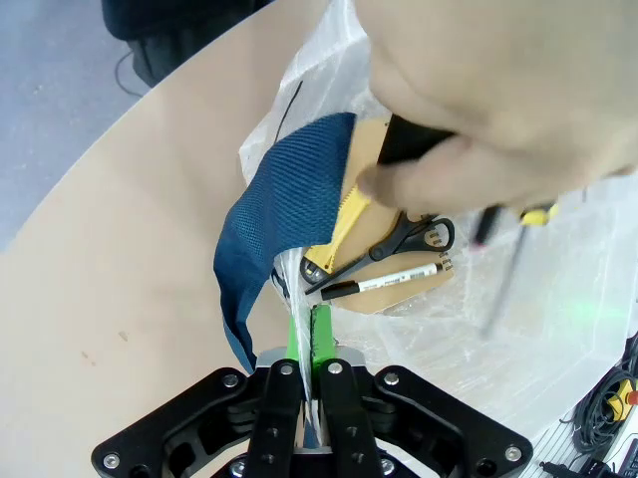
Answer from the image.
Distance of the spot at (x=142, y=211) from the lens?
Answer:
The camera is 374 mm from the spot at (x=142, y=211).
Along the optical axis, what's the offset from the spot at (x=324, y=331) to the spot at (x=52, y=111)?
Answer:
The spot at (x=52, y=111) is 920 mm farther back.
How distant is the spot at (x=52, y=111) from the spot at (x=131, y=328)?
Answer:
Close to 1210 mm.
Need depth of the spot at (x=473, y=306) from the camera.
Answer:
Close to 385 mm.
Estimate the camera's range to the spot at (x=365, y=447).
Answer:
Looks like 76 mm.
